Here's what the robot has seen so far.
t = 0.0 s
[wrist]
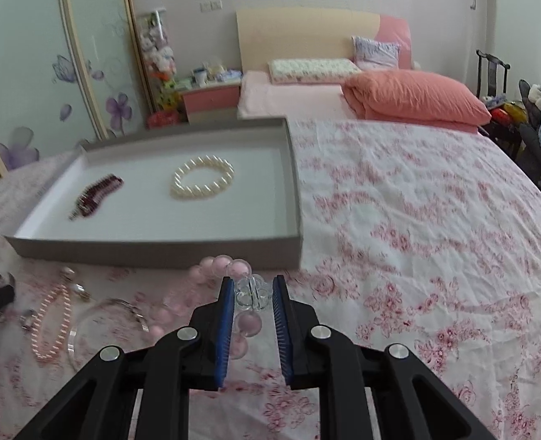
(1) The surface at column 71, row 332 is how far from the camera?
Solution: Its depth is about 14.1 centimetres.
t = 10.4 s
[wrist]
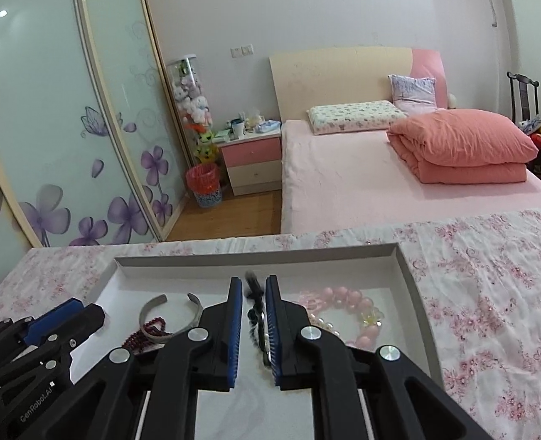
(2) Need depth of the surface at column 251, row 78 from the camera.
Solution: Close to 184.0 centimetres.
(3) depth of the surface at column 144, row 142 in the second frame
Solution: Around 155.3 centimetres.
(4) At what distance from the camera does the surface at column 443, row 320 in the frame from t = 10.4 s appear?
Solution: The depth is 17.7 centimetres.
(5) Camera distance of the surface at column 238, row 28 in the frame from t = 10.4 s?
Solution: Its depth is about 160.6 centimetres.
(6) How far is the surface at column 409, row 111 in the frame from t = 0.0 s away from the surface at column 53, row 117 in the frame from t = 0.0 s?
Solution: 172.8 centimetres or so.
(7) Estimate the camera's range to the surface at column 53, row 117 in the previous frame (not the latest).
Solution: 89.7 centimetres or so.
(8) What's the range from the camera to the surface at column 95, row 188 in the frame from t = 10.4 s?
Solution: Depth: 111.3 centimetres.
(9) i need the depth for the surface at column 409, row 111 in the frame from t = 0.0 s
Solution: I'd say 90.9 centimetres.
